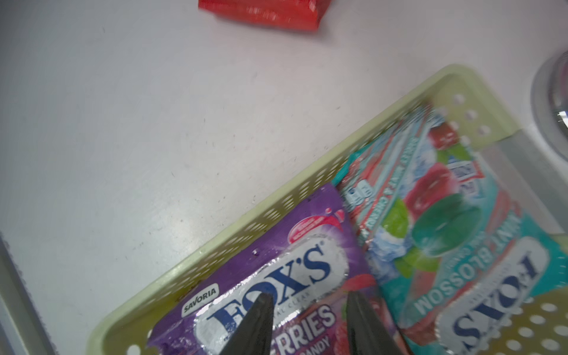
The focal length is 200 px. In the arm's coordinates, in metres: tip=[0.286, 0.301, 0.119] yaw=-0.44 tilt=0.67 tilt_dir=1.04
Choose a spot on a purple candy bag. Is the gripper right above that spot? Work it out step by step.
Purple candy bag: at (304, 263)
Spot straight below the gripper: (300, 284)
Gap right in the picture ~ 0.002 m
Gap up in the picture ~ 0.011 m
Picture right, in the arm's axes = (cos(yaw), sin(yaw)) = (cos(-0.44), sin(-0.44)) = (0.905, -0.426)
Picture up, in the arm's axes = (-sin(yaw), cos(yaw)) = (0.426, 0.905)
Move = gap right * picture right + gap up * picture up = 0.002 * (0.905, -0.426) + 0.011 * (0.426, 0.905) = (0.006, 0.009) m
Target = tip + move = (0.286, 0.301) + (0.006, 0.009) = (0.292, 0.310) m
Length of the move = sqrt(0.006**2 + 0.009**2) = 0.011 m
Lined up (within 0.02 m)? 0.011 < 0.02, so yes
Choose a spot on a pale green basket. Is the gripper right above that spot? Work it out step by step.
Pale green basket: at (458, 94)
Spot straight below the gripper: (300, 284)
Gap right in the picture ~ 0.111 m
Gap up in the picture ~ 0.120 m
Picture right, in the arm's axes = (cos(yaw), sin(yaw)) = (cos(-0.44), sin(-0.44)) = (0.905, -0.426)
Picture up, in the arm's axes = (-sin(yaw), cos(yaw)) = (0.426, 0.905)
Move = gap right * picture right + gap up * picture up = 0.111 * (0.905, -0.426) + 0.120 * (0.426, 0.905) = (0.152, 0.061) m
Target = tip + move = (0.286, 0.301) + (0.152, 0.061) = (0.438, 0.362) m
Length of the move = sqrt(0.152**2 + 0.061**2) = 0.164 m
Lined up (within 0.02 m)? 0.164 >= 0.02, so no
